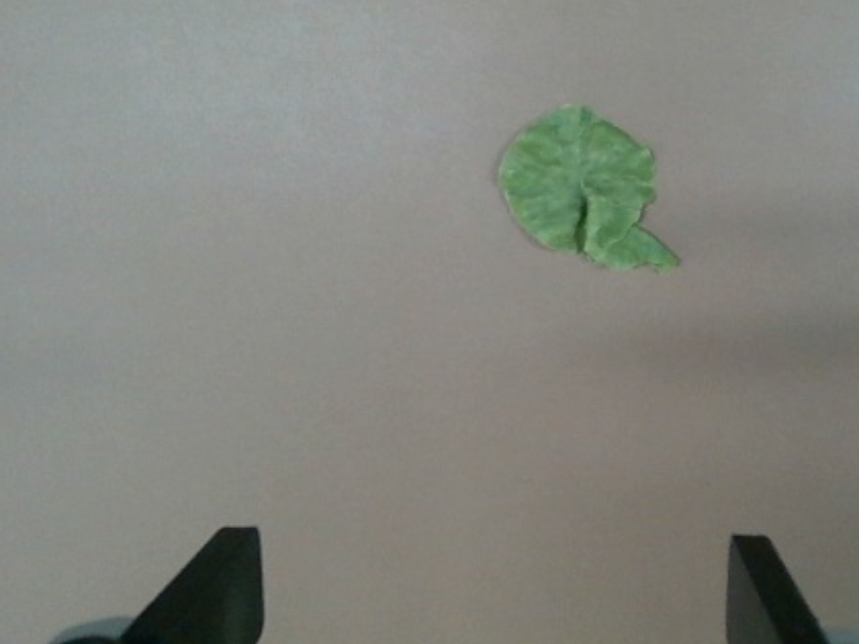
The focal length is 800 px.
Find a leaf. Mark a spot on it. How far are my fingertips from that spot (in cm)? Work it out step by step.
Where the fingertips would meet: at (496, 574), depth ≈ 16.4 cm
Leaf: at (573, 174), depth ≈ 59.9 cm
Forward = object depth − fingertip depth = 59.9 − 16.4 = 43.5 cm
Right of the fingertips ≈ 3.1 cm
Down from the fingertips ≈ -13.7 cm
Total distance = √(forward² + right² + down²) = √(43.5² + 3.1² + (-13.7)²) = 45.7 cm
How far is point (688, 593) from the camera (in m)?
0.659
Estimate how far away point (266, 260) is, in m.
0.612
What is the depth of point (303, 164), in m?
0.600
